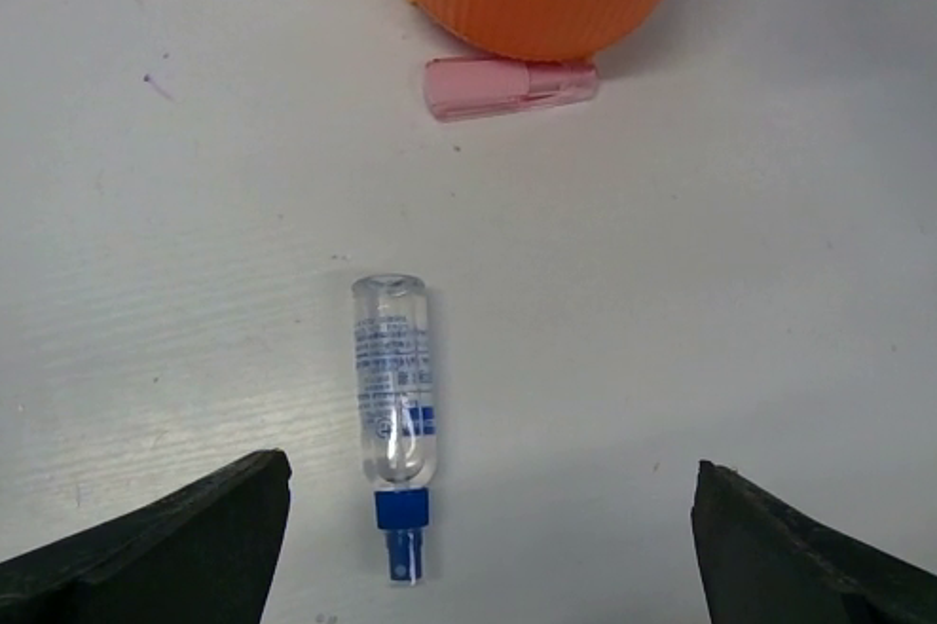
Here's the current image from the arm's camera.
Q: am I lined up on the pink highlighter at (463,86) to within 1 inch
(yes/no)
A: No.
